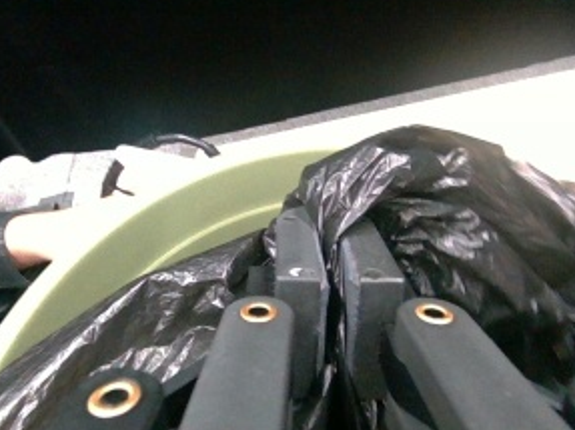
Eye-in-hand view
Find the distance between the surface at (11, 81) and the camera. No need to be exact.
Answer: 1.12 m
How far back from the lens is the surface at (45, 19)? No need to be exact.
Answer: 1.02 m
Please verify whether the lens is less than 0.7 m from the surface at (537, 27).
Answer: No
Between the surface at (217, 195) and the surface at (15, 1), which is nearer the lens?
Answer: The surface at (217, 195)
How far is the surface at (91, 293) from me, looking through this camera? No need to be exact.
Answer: 0.16 m
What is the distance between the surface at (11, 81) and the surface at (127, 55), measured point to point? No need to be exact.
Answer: 0.32 m
